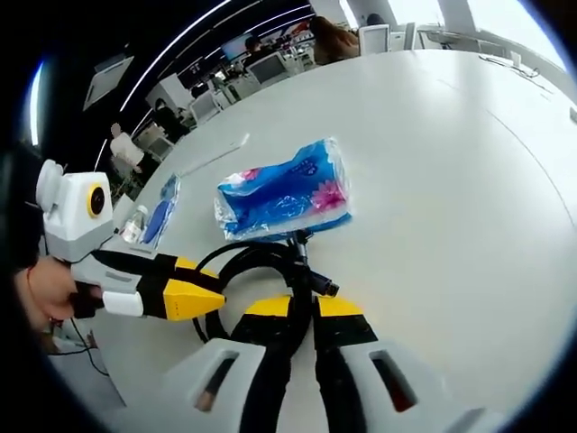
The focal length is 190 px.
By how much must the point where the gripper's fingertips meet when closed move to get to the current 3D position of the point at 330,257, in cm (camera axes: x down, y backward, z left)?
(-1.9, -1.5, -1.3)

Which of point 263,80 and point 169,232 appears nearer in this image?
point 169,232

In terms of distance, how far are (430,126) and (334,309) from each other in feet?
0.778

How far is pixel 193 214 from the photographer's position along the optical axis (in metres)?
0.278

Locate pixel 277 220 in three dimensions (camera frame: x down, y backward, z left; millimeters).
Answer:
(9, -179, 20)

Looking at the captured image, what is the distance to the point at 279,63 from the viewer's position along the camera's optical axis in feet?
5.797

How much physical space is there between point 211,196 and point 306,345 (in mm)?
261

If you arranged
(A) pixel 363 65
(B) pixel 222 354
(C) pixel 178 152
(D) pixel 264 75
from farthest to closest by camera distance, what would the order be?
(D) pixel 264 75, (C) pixel 178 152, (A) pixel 363 65, (B) pixel 222 354

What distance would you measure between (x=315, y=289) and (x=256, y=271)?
71 millimetres

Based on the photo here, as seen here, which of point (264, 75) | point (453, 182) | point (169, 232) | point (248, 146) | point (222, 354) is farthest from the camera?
point (264, 75)

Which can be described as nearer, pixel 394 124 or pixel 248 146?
pixel 394 124

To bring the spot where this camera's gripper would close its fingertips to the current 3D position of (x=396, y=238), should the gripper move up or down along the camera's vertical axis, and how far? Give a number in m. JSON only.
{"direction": "up", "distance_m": 0.035}

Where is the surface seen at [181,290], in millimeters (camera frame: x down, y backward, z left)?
(55, -105, 81)

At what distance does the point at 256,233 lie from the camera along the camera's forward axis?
182 mm

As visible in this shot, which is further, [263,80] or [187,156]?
[263,80]

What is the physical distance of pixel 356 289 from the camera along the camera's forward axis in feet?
0.389

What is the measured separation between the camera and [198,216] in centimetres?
26.7

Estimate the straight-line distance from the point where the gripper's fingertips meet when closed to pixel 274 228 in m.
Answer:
0.071

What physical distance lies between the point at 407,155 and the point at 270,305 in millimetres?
186

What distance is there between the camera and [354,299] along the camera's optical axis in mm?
115

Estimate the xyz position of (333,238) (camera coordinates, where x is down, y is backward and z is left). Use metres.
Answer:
(0.023, -0.151, -0.028)

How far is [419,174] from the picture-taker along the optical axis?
0.151 metres

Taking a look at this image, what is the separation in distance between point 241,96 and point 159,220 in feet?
18.789

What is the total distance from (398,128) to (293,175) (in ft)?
0.502

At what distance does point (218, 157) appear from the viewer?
1.266ft

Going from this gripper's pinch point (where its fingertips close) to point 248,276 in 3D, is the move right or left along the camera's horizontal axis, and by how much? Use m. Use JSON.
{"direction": "left", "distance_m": 0.057}

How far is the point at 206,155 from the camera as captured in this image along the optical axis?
1.464ft
